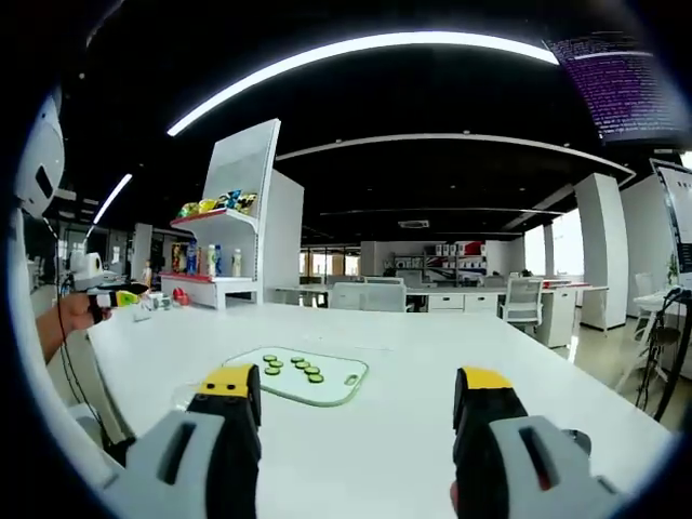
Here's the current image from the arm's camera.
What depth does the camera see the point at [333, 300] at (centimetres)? About 137.0 centimetres.
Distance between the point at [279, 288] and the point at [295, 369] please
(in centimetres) About 279.4 centimetres.
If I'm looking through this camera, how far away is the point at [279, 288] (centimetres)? About 303.3 centimetres.
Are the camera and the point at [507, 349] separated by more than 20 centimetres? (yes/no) Yes.
